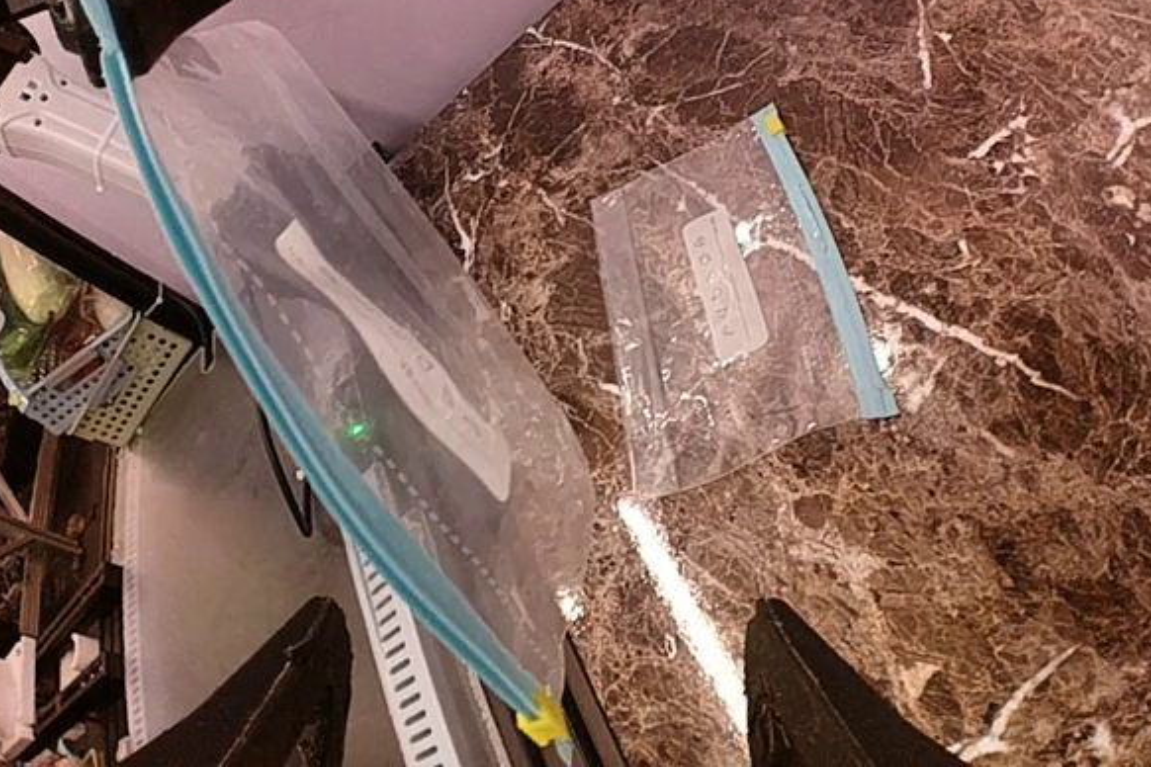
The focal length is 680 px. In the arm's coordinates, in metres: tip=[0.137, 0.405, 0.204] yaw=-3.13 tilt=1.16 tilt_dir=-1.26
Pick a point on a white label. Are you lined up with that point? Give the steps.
White label: at (724, 283)
Where the gripper would land, going straight down: (829, 660)
Error right in the picture ≈ -0.020 m
Error up in the picture ≈ 0.189 m
Picture right, in the arm's axes = (cos(yaw), sin(yaw)) = (cos(-3.13), sin(-3.13)) = (-1.000, -0.012)
Picture up, in the arm's axes = (-sin(yaw), cos(yaw)) = (0.012, -1.000)
Move = error right × picture right + error up × picture up = -0.020 × (-1.000, -0.012) + 0.189 × (0.012, -1.000) = (0.022, -0.189) m
Goal = tip + move = (0.137, 0.405) + (0.022, -0.189) = (0.159, 0.216) m
Length of the move = √(0.022² + (-0.189)²) = 0.190 m
Lined up (within 0.02 m)? 0.190 ≥ 0.02, so no
